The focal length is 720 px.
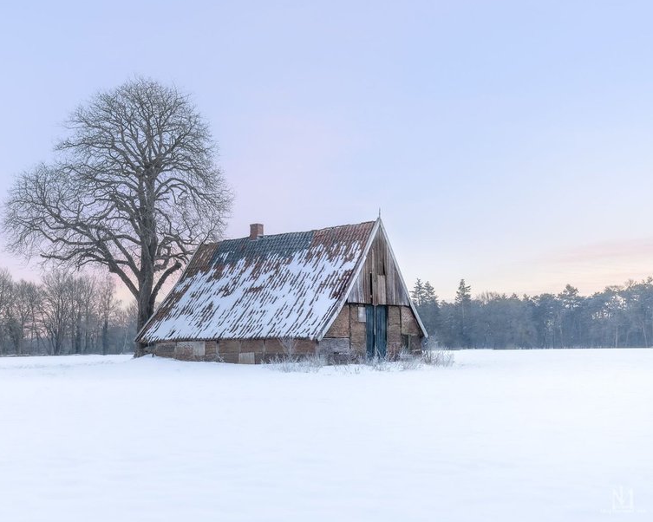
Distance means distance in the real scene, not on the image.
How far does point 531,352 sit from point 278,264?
29087mm

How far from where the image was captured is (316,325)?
29324 mm

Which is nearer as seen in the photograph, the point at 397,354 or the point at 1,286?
the point at 397,354

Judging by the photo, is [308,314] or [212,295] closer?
[308,314]

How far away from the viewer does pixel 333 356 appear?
97.4ft

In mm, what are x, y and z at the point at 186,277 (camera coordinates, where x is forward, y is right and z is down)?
(39258, -7574, 918)

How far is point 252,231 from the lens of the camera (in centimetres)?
3765

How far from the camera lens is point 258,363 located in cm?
3110

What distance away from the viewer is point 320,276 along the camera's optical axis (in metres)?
32.1

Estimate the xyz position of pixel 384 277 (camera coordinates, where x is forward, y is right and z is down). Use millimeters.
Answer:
(32726, 2625, 765)

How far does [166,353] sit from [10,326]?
45.4m

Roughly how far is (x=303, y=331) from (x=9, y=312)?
56.1 m

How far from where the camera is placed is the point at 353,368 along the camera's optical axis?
2780 centimetres

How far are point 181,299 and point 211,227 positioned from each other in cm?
439

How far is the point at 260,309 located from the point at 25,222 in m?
14.6

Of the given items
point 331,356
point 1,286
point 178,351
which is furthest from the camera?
point 1,286

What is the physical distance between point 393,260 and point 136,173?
49.0 feet

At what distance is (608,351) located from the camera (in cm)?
5715

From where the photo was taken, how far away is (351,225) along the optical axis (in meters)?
33.7

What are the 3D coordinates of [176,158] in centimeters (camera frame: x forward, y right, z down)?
(3939, -816, -559)

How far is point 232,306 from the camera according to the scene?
33.8m

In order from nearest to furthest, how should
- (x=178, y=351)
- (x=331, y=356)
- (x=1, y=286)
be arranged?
(x=331, y=356) < (x=178, y=351) < (x=1, y=286)
